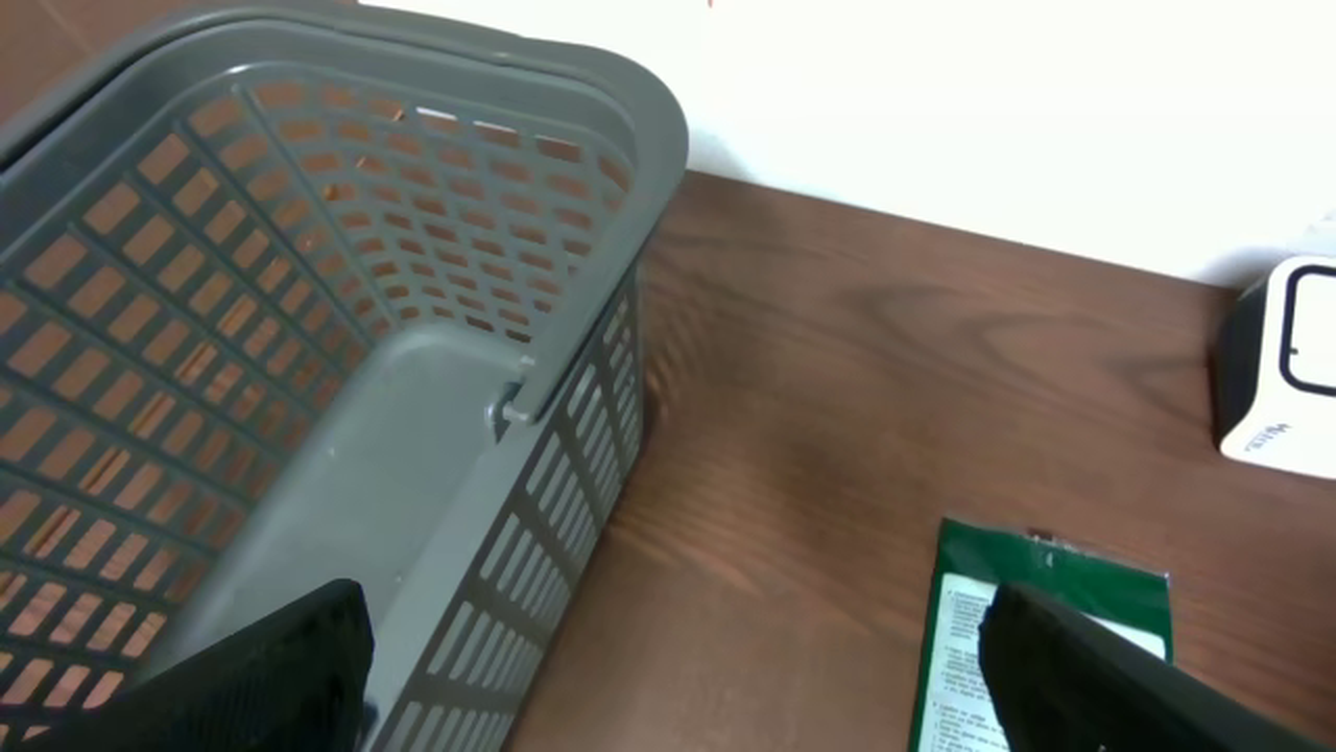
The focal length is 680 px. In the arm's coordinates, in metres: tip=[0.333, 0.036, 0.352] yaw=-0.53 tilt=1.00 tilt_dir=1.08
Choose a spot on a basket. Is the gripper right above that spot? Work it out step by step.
Basket: pixel (522, 126)
Going straight down, the gripper lands at: (702, 745)
Error right in the image ≈ -0.079 m
Error up in the image ≈ 0.250 m
Image right, in the arm's axes = (cos(yaw), sin(yaw)) = (cos(-0.53), sin(-0.53)) = (0.863, -0.506)
Image up, in the arm's axes = (-sin(yaw), cos(yaw)) = (0.506, 0.863)
Move = error right · image right + error up · image up = -0.079 · (0.863, -0.506) + 0.250 · (0.506, 0.863) = (0.058, 0.256) m
Goal = tip + move = (0.333, 0.036) + (0.058, 0.256) = (0.391, 0.292) m
Length of the move = √(0.058² + 0.256²) = 0.262 m
Lined up (within 0.02 m)? 0.262 ≥ 0.02, so no
